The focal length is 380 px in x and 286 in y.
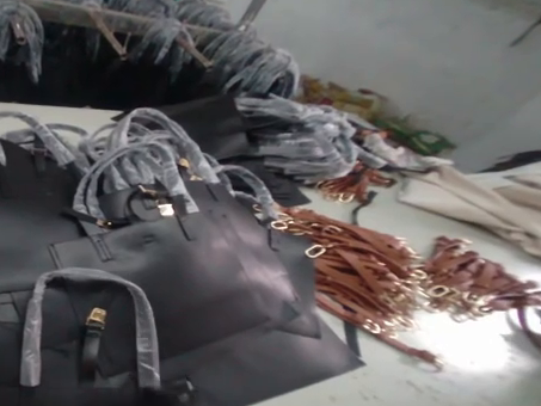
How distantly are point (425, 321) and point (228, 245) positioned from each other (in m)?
0.488

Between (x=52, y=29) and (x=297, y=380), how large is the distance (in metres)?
1.744

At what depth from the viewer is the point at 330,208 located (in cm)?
120.0

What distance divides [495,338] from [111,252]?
86.1cm

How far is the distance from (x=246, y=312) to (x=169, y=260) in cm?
18.6

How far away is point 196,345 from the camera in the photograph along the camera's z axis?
57.6 centimetres

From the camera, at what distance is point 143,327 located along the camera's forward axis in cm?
51.8

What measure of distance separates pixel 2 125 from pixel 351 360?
0.890m

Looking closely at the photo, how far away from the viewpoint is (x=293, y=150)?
44.10 inches

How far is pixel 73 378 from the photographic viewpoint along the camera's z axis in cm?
42.6

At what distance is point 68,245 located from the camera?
53.6cm

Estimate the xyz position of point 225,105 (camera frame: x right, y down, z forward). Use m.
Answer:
(-0.113, -0.332, 1.057)

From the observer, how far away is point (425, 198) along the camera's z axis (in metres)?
1.493

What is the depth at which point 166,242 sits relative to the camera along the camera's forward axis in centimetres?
61.9

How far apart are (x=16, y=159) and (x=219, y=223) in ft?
1.377

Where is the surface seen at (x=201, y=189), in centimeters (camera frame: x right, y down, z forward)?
(-12.3, -3.7, 75.4)

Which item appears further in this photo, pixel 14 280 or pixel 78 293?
pixel 78 293

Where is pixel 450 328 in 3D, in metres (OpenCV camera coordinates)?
(0.344, 0.351, 0.977)

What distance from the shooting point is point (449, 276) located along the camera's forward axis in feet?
3.648
